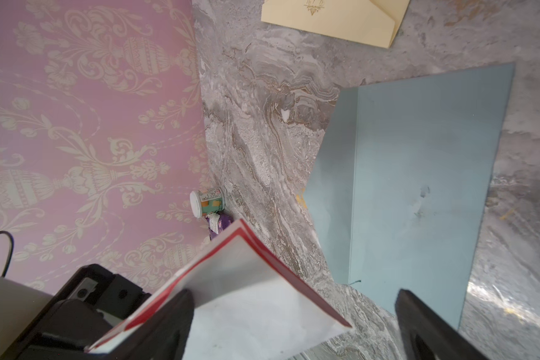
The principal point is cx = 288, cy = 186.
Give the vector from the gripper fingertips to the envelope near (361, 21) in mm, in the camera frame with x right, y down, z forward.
[65, -193, 103]
